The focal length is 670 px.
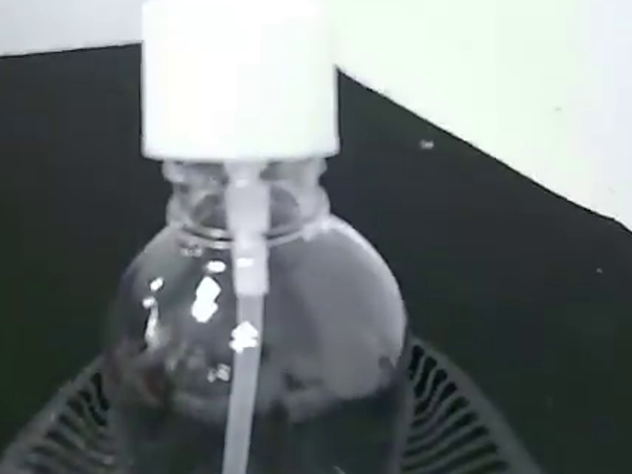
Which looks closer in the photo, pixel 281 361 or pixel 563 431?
pixel 281 361

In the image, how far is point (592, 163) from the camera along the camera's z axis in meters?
0.349

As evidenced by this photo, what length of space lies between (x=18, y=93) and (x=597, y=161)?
0.947 feet

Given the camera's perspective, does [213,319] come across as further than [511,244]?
No

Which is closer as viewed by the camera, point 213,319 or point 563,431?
point 213,319

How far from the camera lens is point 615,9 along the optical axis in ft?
1.057

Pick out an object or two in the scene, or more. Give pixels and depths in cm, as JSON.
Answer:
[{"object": "held bottle", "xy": [256, 349], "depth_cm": 8.9}]

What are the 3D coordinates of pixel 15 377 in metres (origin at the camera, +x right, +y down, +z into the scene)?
(-0.089, 0.041, 0.198)

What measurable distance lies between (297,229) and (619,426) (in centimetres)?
18.1

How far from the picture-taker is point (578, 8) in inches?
13.12

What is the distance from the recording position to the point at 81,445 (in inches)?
3.79

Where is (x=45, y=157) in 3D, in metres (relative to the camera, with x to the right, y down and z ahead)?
(-0.114, -0.034, 0.280)

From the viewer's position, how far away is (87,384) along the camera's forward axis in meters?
0.103

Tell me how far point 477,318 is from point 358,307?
17.4cm

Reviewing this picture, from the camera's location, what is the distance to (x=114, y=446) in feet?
0.321

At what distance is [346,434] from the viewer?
0.094 meters

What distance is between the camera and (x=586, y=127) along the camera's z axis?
347mm
